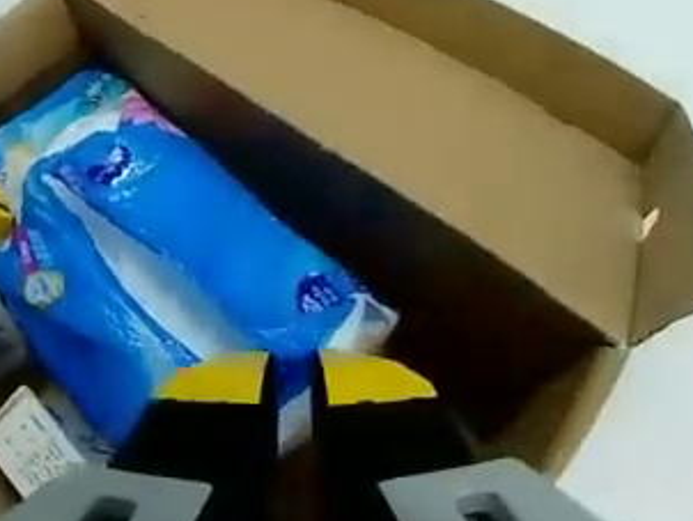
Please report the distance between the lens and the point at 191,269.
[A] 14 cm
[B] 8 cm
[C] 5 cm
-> A
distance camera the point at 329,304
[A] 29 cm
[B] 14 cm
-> B
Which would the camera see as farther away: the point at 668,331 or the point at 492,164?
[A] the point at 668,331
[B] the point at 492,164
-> A
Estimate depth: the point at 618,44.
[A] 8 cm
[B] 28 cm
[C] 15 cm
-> B
